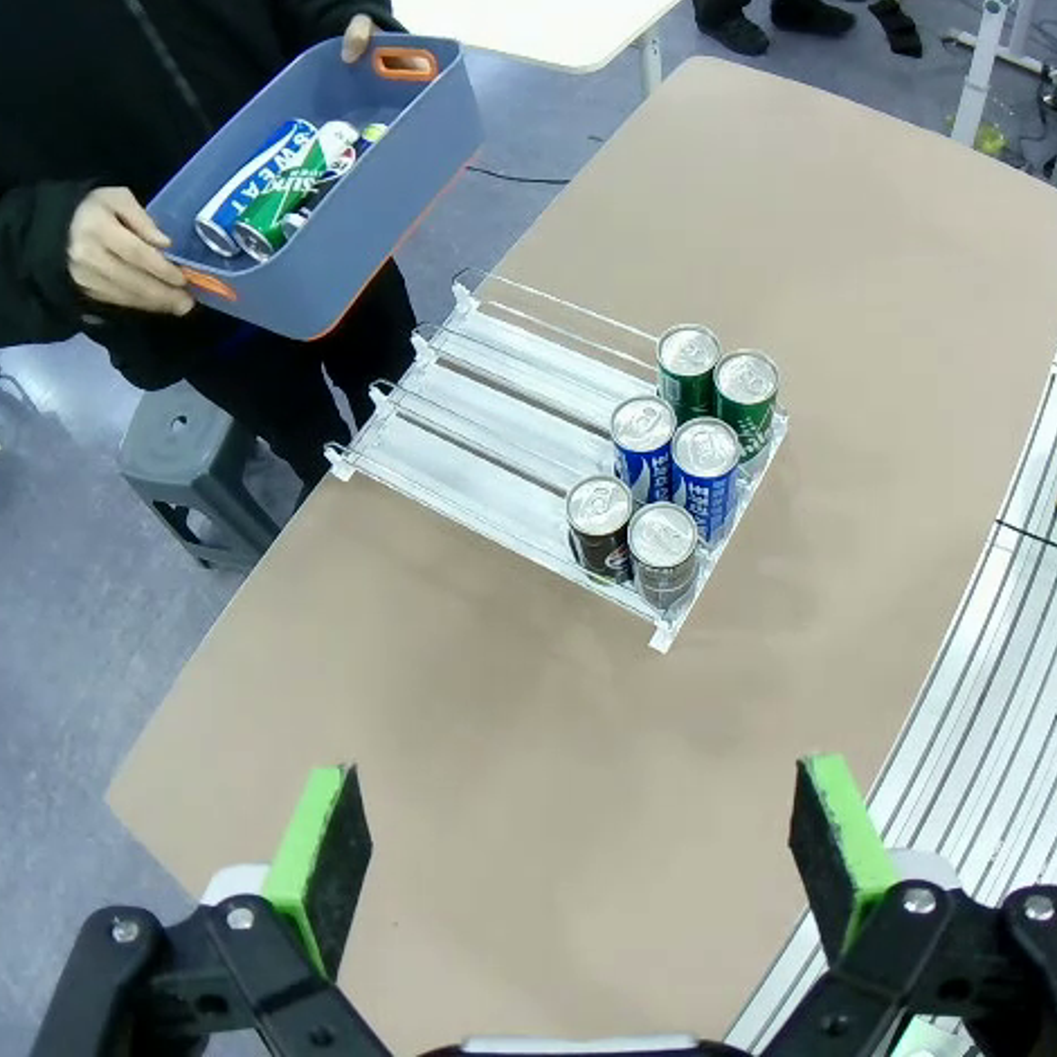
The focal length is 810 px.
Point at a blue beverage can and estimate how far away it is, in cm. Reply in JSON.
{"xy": [705, 444], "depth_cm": 59.9}
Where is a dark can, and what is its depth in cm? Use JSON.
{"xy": [601, 504], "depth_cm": 61.0}
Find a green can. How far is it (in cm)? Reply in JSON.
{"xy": [745, 376], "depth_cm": 62.0}
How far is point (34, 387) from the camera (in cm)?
212.2
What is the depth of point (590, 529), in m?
0.604
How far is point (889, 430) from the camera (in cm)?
74.4
